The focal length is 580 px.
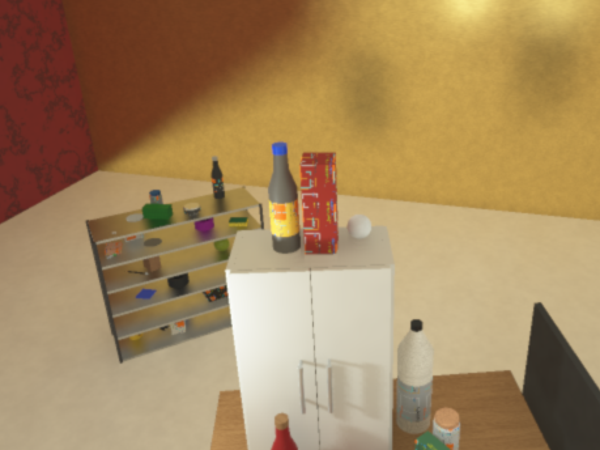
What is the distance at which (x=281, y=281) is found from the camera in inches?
46.16

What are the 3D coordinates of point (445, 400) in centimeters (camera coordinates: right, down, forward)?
(39.7, 48.1, 157.1)

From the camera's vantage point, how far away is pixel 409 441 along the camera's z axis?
145.9cm

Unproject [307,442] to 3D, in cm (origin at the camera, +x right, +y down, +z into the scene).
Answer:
(2.1, 50.6, 136.6)

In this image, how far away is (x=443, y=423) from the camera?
1326 millimetres

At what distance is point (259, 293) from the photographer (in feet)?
3.894

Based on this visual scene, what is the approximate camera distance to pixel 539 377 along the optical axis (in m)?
1.567

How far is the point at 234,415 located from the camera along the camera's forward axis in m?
1.587

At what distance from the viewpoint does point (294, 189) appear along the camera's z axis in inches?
46.37

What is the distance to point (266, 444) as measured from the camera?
137.2 cm

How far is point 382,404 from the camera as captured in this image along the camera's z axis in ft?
4.291

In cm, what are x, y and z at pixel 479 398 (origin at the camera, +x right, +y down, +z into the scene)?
(49.1, 47.6, 156.9)
